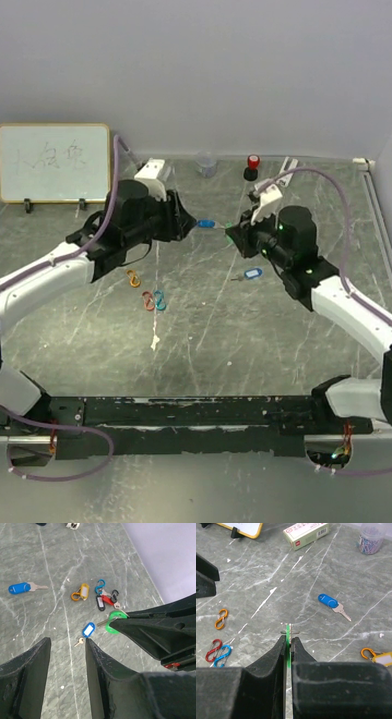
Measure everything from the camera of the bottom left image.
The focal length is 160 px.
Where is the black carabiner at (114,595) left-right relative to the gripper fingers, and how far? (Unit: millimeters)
Roughly 117 mm to the right.
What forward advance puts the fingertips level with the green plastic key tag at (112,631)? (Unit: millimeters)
Approx. 56 mm.
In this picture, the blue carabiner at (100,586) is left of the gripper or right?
My answer: right.
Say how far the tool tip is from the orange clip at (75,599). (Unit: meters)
Around 0.278 m, I'd say.
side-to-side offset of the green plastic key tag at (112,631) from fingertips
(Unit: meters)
About 0.052 m to the right, I think.
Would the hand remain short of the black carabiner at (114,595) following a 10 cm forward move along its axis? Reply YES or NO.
YES.
